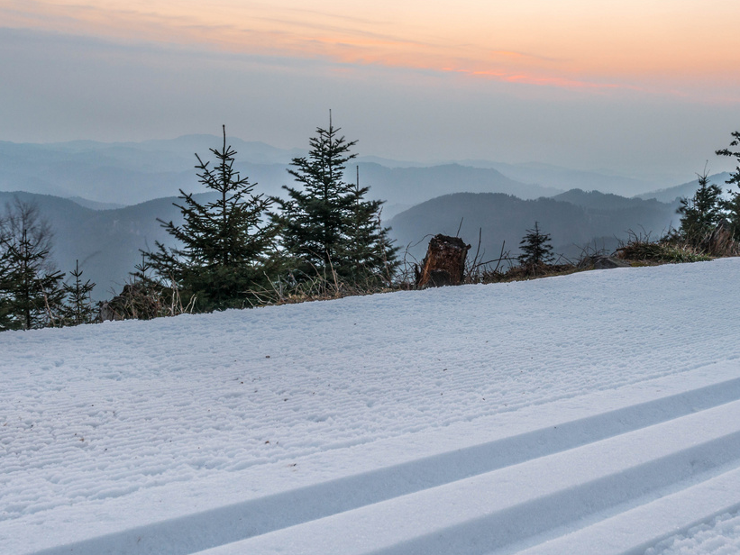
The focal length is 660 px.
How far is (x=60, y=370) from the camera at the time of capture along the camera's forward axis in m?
3.18

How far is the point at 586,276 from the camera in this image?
18.4 feet

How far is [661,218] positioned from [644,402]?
8655mm

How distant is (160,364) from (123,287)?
17.6 ft

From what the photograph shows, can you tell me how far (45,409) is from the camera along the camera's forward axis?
2.68m

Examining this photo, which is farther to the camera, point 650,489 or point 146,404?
point 146,404

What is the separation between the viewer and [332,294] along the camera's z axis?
584 cm

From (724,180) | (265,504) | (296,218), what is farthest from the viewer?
(724,180)

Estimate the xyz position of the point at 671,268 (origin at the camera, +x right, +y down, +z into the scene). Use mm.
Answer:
(2921, -79, 6011)

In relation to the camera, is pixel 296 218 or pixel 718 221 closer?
pixel 296 218

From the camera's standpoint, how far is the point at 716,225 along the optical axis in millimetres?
10397

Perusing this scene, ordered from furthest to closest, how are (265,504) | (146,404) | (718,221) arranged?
(718,221) > (146,404) > (265,504)

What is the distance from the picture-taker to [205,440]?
2.30 m

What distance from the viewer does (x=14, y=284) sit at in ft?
43.0

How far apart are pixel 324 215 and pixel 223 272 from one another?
4.18 m

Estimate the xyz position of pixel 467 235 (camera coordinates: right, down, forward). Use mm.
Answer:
(1535, -654, 10124)

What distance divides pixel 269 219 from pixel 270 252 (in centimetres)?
47

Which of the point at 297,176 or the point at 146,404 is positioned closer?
the point at 146,404

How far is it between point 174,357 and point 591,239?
19.0 feet

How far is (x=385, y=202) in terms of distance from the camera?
13129 millimetres

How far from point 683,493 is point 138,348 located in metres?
2.65

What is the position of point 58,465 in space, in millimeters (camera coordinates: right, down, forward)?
(-868, 536, 2167)

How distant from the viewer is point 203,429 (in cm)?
240
